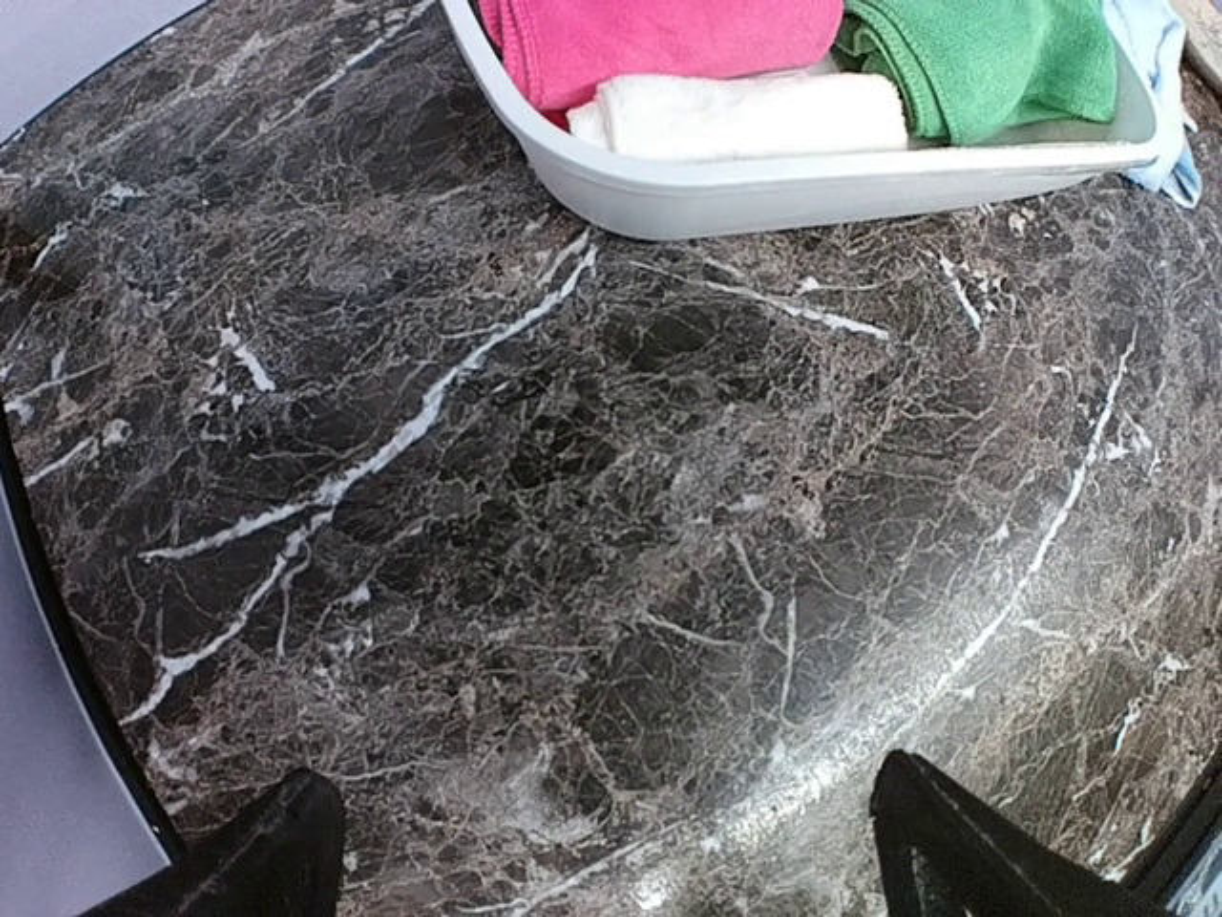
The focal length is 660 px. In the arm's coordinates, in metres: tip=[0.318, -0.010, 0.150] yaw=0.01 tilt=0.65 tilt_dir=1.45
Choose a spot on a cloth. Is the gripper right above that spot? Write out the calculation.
Cloth: at (680, 119)
Going straight down, the gripper lands at: (571, 695)
Gap right in the picture ≈ 0.037 m
Gap up in the picture ≈ 0.194 m
Picture right, in the arm's axes = (cos(yaw), sin(yaw)) = (cos(0.01), sin(0.01)) = (1.000, 0.010)
Picture up, in the arm's axes = (-sin(yaw), cos(yaw)) = (-0.010, 1.000)
Move = gap right × picture right + gap up × picture up = 0.037 × (1.000, 0.010) + 0.194 × (-0.010, 1.000) = (0.035, 0.194) m
Target = tip + move = (0.318, -0.010) + (0.035, 0.194) = (0.353, 0.184) m
Length of the move = √(0.035² + 0.194²) = 0.197 m
Lined up (within 0.02 m)? 0.197 ≥ 0.02, so no
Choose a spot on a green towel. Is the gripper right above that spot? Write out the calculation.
Green towel: at (978, 67)
Going straight down, the gripper lands at: (571, 695)
Gap right in the picture ≈ 0.195 m
Gap up in the picture ≈ 0.267 m
Picture right, in the arm's axes = (cos(yaw), sin(yaw)) = (cos(0.01), sin(0.01)) = (1.000, 0.010)
Picture up, in the arm's axes = (-sin(yaw), cos(yaw)) = (-0.010, 1.000)
Move = gap right × picture right + gap up × picture up = 0.195 × (1.000, 0.010) + 0.267 × (-0.010, 1.000) = (0.192, 0.269) m
Target = tip + move = (0.318, -0.010) + (0.192, 0.269) = (0.510, 0.259) m
Length of the move = √(0.192² + 0.269²) = 0.330 m
Lined up (within 0.02 m)? 0.330 ≥ 0.02, so no
